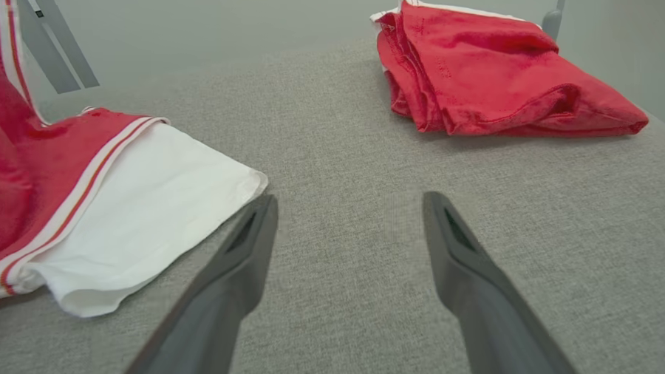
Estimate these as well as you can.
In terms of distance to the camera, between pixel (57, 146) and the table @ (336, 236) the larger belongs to pixel (57, 146).
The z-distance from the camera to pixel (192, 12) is 0.642 m.
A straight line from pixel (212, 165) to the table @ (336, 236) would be 0.105 m long.
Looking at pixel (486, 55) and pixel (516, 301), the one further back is pixel (486, 55).
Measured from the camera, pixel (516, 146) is 0.244 m away.
